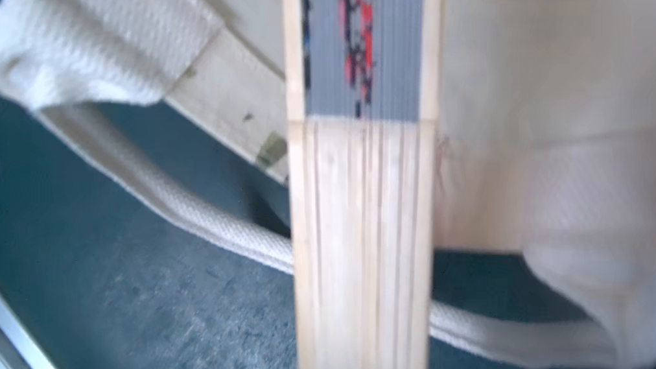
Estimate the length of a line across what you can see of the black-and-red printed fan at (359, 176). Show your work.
Real size ~ 2.1 cm
Edge pixels: (290, 176), (433, 176)
Size in the image = 433 - 290 = 143 px
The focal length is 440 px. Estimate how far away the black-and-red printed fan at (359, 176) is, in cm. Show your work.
Depth = focal length * real size / size in the image = 440 * 2.1 / 143 = 6.5 cm
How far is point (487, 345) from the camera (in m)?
0.241
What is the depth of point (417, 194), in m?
0.065
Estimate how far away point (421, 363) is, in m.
0.071
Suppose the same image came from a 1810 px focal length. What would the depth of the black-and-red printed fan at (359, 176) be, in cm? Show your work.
Depth = focal length * real size / size in the image = 1810 * 2.1 / 143 = 26.6 cm
